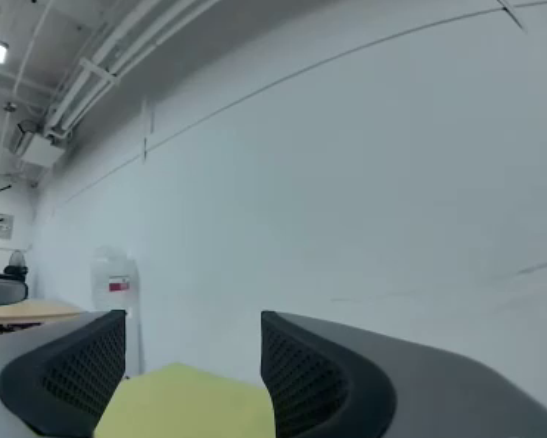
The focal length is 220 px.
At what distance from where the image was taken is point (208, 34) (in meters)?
1.377

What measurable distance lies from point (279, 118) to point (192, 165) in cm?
57.8

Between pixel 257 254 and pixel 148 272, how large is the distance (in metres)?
0.792

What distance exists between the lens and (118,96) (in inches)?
71.37

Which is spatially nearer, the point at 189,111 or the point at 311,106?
the point at 311,106

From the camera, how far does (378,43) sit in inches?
36.13

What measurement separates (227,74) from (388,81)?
927mm

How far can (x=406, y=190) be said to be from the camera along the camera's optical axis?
0.837 metres

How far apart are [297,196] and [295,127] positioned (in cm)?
33.3

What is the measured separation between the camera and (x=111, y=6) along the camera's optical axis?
1154 millimetres

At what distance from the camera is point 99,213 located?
5.378 feet

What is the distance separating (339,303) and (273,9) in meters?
1.733

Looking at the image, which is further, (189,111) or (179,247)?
(189,111)

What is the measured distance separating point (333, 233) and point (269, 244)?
0.277 m

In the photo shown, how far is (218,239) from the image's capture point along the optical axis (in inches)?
43.74

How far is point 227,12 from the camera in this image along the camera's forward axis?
52.72 inches

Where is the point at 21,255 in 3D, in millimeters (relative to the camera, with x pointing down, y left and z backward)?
(749, 3995, -2125)

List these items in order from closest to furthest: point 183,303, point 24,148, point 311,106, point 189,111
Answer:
point 311,106
point 183,303
point 189,111
point 24,148

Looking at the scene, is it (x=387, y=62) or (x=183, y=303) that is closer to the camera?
(x=387, y=62)

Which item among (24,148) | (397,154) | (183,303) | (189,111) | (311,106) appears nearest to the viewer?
(397,154)

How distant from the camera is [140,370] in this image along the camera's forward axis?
1.187 m

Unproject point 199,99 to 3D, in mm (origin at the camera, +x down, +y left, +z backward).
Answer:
(-805, 454, -1311)

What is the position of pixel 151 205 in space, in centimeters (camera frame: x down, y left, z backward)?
(-8.3, 81.8, -134.9)
